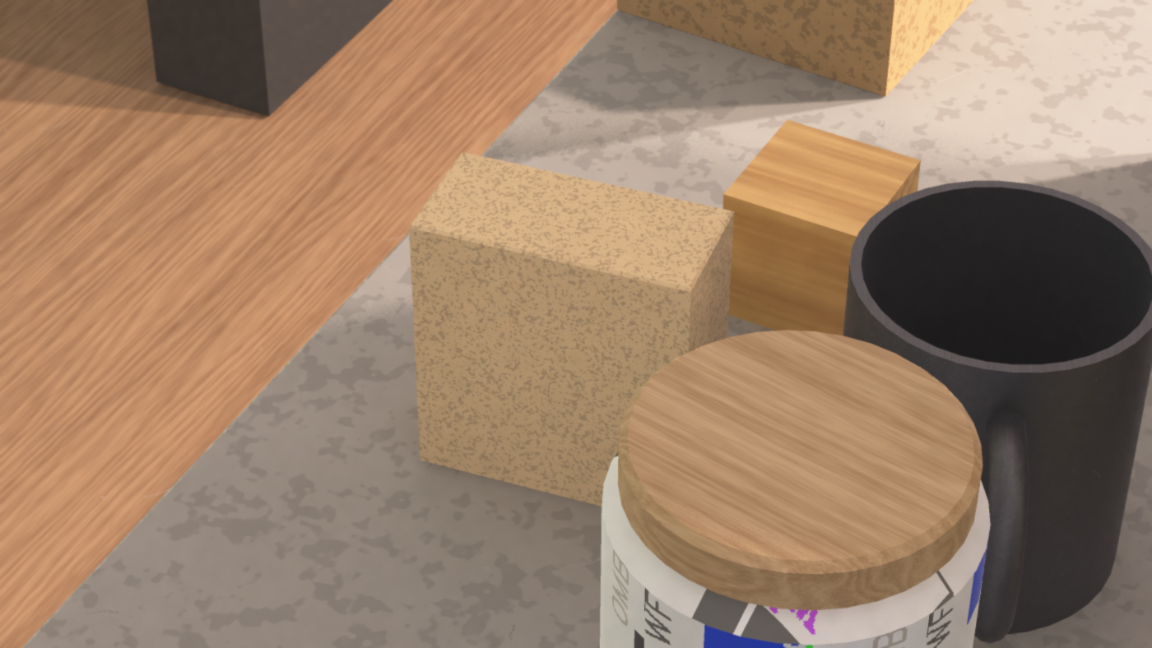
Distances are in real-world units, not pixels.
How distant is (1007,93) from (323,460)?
295 millimetres

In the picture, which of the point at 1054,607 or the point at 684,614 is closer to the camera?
the point at 684,614

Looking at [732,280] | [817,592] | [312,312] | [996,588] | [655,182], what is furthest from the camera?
[312,312]

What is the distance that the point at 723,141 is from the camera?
86.8 cm

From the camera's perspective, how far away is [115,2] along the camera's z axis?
211.6cm

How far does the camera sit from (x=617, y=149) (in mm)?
864

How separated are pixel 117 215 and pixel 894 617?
4.581 feet

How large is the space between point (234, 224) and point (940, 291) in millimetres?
1219

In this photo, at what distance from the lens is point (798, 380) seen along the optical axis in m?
0.592

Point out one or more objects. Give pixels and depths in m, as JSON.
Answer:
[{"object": "mug", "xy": [1028, 420], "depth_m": 0.639}, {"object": "block", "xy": [805, 224], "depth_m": 0.759}]

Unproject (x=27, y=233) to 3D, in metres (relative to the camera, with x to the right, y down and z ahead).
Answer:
(-0.402, -0.067, 1.868)

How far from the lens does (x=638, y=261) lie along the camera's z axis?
67.5cm

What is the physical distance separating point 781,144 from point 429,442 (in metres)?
0.148

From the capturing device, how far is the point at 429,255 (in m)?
0.691

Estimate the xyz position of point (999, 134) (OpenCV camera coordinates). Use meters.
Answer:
(0.145, -0.065, 0.872)

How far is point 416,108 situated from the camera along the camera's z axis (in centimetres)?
199.5

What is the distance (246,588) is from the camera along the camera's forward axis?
0.701 meters

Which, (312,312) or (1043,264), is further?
(312,312)
